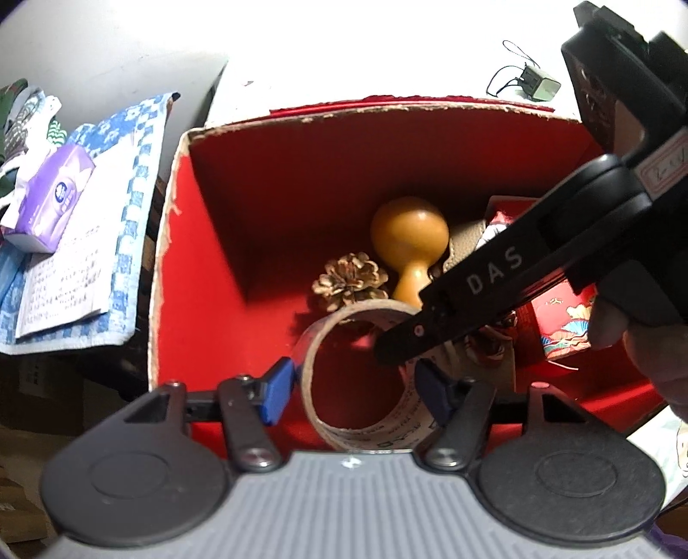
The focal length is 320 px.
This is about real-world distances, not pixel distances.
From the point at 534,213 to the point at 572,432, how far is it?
0.062m

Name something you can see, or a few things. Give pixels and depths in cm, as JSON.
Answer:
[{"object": "tape roll", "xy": [366, 370], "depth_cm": 22.1}, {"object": "red box", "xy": [181, 275], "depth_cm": 13.2}]

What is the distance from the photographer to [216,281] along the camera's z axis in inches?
7.12

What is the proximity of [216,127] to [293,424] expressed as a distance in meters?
0.191

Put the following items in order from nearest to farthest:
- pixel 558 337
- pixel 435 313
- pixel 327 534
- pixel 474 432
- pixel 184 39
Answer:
1. pixel 327 534
2. pixel 474 432
3. pixel 435 313
4. pixel 558 337
5. pixel 184 39

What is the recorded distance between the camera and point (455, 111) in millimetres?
159

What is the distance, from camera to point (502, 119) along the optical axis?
0.165 m

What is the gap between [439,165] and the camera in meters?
0.201

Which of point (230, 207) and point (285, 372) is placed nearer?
point (285, 372)

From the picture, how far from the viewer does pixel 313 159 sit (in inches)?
7.05

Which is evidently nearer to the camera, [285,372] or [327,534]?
[327,534]

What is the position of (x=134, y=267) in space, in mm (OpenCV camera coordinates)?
(-240, -21, 287)

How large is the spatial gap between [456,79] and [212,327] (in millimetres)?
447

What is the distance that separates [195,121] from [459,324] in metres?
0.661

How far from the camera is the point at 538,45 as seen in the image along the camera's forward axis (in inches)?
17.93

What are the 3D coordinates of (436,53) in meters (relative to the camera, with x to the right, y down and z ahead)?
(0.130, -0.378, 0.409)

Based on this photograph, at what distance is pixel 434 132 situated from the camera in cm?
17.3

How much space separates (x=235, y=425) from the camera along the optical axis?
71mm
